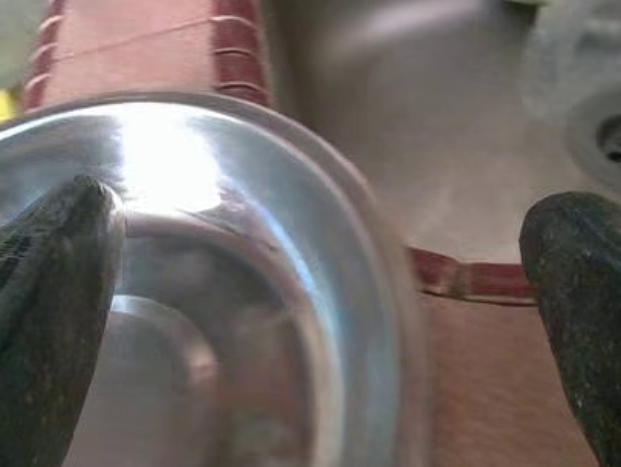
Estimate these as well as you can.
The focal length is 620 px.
Which of these two is further from the camera: the point at x=508, y=406, the point at x=337, y=118?
The point at x=337, y=118
Which of these two is further from the camera: the point at x=481, y=158, the point at x=588, y=233?
The point at x=481, y=158
Which of these two is further from the camera: the point at x=473, y=452, the point at x=98, y=8?
The point at x=98, y=8
distance the point at x=308, y=63 and the point at x=508, y=406
331 mm
